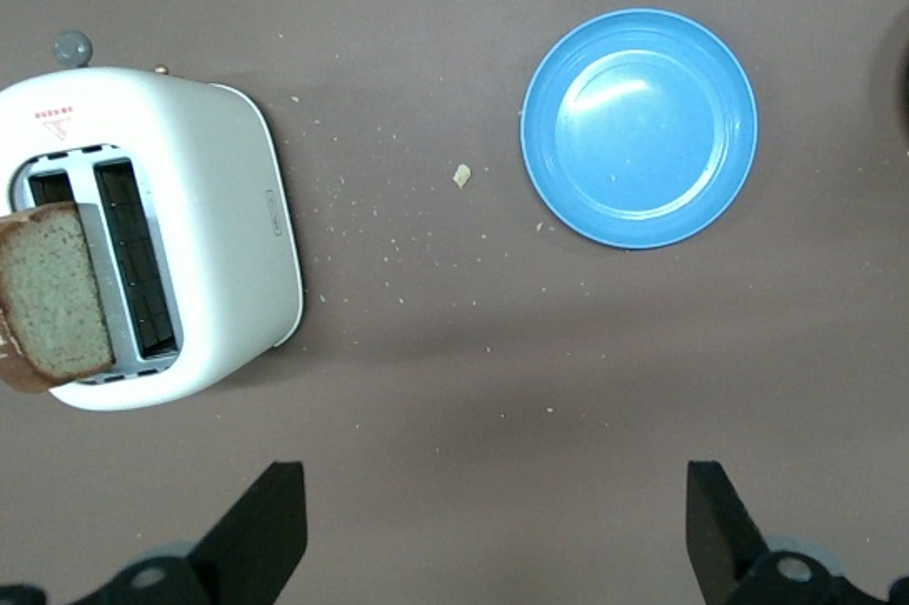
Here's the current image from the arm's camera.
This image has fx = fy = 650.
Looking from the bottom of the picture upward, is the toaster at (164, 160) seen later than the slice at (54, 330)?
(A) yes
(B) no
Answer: A
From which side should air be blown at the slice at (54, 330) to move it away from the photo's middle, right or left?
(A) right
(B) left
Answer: A
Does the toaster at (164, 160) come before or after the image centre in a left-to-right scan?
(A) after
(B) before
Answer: B
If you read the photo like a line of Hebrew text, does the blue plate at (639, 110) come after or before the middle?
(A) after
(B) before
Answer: B
